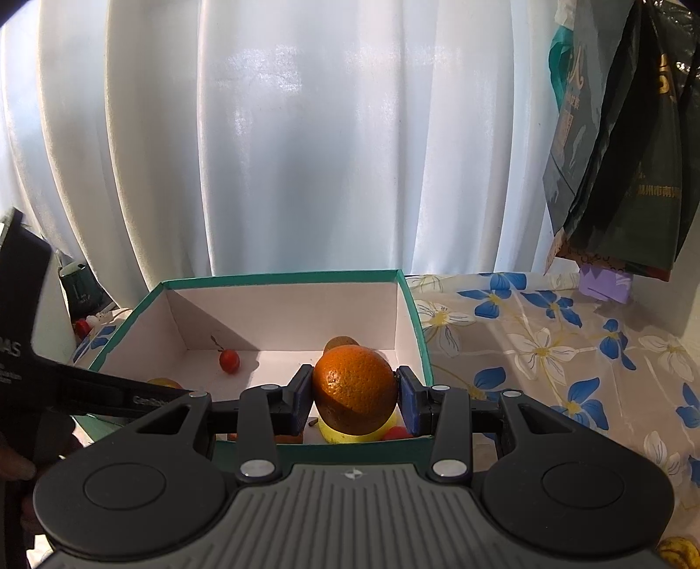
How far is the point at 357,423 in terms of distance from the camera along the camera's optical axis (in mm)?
118

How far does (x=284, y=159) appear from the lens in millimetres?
438

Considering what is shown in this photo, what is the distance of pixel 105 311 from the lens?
489 millimetres

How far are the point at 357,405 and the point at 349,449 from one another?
68mm

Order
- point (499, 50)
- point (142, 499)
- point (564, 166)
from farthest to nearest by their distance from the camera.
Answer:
point (499, 50), point (564, 166), point (142, 499)

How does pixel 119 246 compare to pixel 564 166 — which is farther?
pixel 119 246

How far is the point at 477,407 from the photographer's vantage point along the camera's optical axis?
0.09m

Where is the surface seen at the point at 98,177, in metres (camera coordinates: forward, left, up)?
(0.399, 0.430, 0.197)

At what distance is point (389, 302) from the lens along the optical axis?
354 mm

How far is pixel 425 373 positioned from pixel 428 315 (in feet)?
0.77

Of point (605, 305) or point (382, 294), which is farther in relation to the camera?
point (605, 305)

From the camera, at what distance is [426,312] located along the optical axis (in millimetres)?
438

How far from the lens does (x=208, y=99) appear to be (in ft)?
1.17

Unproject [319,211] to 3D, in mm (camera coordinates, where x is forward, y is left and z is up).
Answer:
(493, 53, 129)

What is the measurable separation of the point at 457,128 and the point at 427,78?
0.288 ft

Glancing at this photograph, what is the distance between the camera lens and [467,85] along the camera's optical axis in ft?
1.25

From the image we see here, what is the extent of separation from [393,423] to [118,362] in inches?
10.48

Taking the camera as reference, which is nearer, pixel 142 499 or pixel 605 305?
pixel 142 499

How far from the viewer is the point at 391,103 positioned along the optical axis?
0.41m

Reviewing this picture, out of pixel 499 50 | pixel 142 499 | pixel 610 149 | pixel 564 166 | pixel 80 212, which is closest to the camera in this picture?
pixel 142 499

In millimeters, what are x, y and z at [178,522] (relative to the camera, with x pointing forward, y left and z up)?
(37, 28, -37)

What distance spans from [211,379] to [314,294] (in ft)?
0.53

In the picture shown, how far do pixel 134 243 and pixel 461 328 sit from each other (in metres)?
0.51
